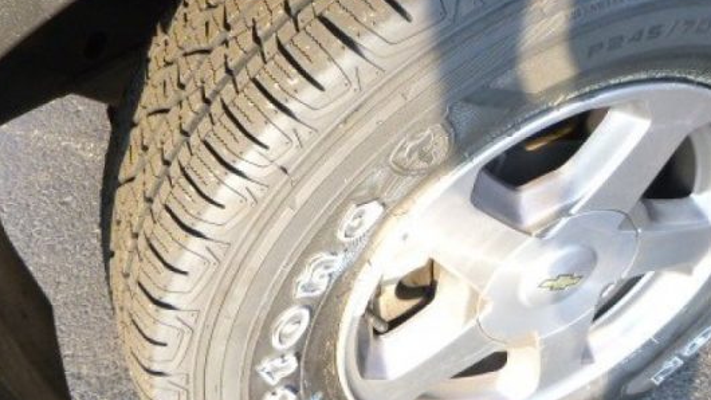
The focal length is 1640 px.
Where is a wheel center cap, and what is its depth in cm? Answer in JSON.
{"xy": [558, 275], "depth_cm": 157.7}
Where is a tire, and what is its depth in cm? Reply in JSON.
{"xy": [428, 90], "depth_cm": 132.6}
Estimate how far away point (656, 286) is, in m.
1.729
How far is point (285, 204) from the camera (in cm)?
134.6
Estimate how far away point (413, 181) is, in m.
1.398
